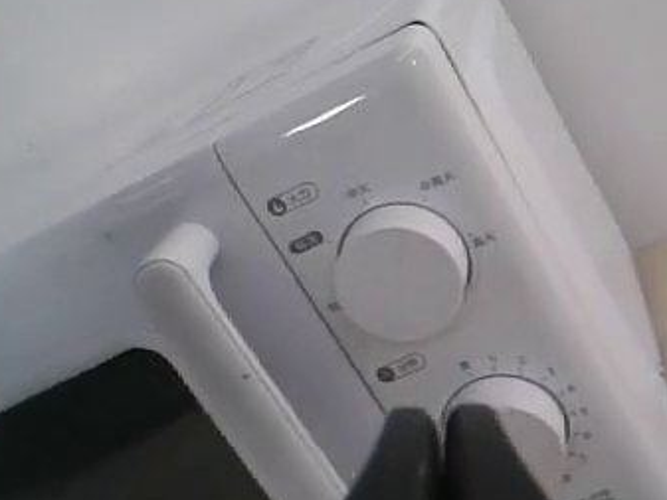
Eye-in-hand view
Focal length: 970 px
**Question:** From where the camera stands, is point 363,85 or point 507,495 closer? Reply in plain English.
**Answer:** Looking at point 363,85 and point 507,495, what sits nearer the lens is point 507,495.

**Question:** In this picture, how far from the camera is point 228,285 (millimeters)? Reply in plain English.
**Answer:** Point 228,285 has a depth from the camera of 354 mm.

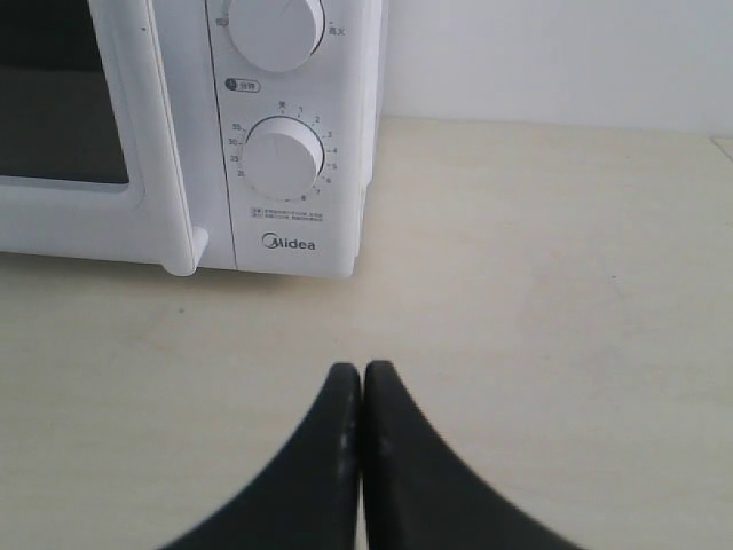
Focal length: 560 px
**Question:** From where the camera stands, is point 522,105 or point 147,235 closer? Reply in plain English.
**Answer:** Looking at point 522,105 and point 147,235, what sits nearer the lens is point 147,235.

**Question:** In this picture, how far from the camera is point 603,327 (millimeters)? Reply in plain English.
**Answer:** Point 603,327 has a depth from the camera of 385 mm.

